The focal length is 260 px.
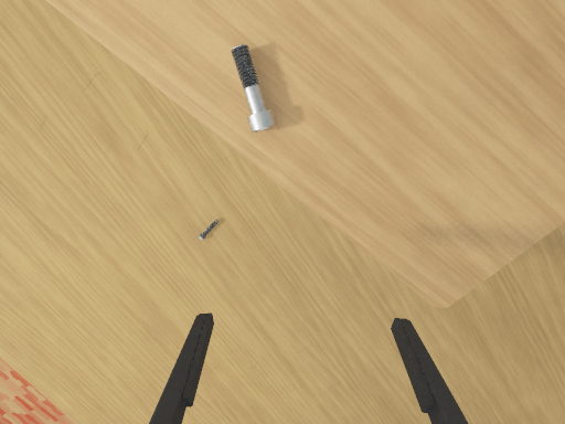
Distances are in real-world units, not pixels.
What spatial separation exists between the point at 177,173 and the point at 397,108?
0.142 m

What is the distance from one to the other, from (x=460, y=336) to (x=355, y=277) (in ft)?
0.293

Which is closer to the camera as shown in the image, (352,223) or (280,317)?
(352,223)

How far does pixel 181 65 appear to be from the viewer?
0.153m

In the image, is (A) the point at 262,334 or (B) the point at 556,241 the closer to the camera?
(B) the point at 556,241

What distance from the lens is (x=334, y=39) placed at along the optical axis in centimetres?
13.9

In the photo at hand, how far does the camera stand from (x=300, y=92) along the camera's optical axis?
0.149 metres

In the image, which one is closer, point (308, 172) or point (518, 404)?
point (308, 172)

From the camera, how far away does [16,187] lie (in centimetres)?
19.5

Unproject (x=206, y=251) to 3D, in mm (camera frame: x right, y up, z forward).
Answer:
(-56, -29, 193)

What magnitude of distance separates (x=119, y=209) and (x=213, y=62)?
4.80 inches

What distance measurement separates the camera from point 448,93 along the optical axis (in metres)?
0.141

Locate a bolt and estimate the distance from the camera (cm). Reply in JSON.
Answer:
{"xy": [253, 91], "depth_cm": 14.1}

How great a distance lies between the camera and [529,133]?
142 mm

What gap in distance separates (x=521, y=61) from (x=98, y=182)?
26.2 centimetres

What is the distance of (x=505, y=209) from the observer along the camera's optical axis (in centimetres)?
15.7

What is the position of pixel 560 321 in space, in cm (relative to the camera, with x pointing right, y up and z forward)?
(18.8, -7.4, 17.7)

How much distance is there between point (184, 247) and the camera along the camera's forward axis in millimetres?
194
